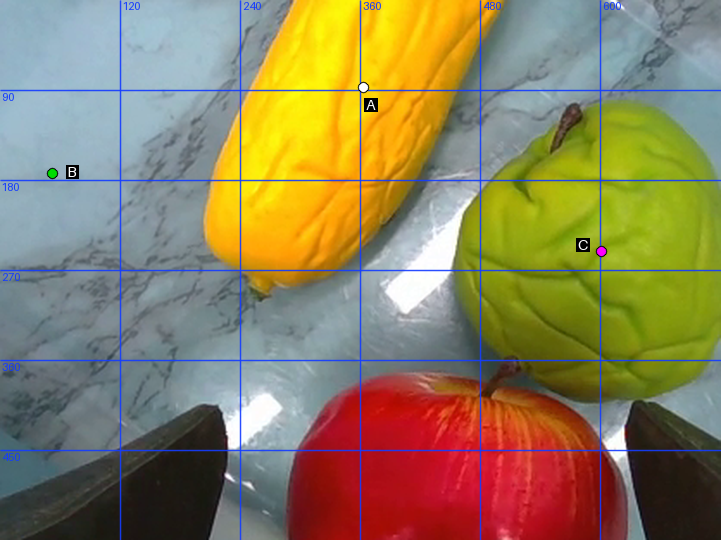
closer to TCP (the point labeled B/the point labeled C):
The point labeled C.
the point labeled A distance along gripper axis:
64 mm.
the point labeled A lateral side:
Left.
